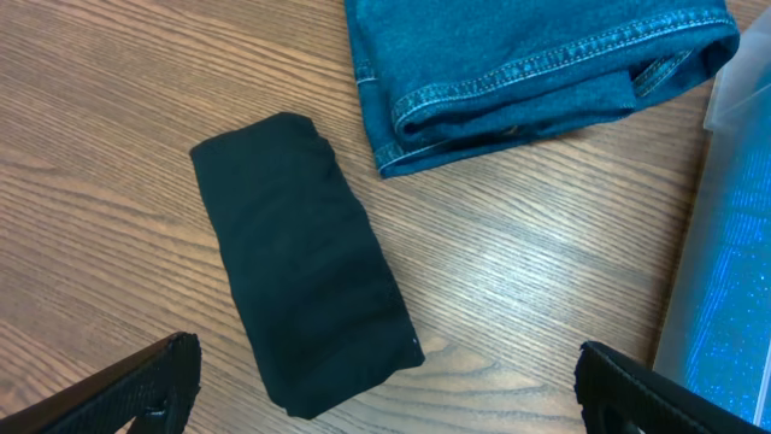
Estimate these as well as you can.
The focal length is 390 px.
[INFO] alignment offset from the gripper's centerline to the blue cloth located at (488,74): right by 5.7 centimeters, up by 4.8 centimeters
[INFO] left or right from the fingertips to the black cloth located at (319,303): left
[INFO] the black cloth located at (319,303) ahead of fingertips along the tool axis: 12.0 centimeters
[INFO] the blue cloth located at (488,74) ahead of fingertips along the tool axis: 15.9 centimeters
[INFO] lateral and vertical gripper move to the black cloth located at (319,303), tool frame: left by 4.0 centimeters, down by 7.9 centimeters
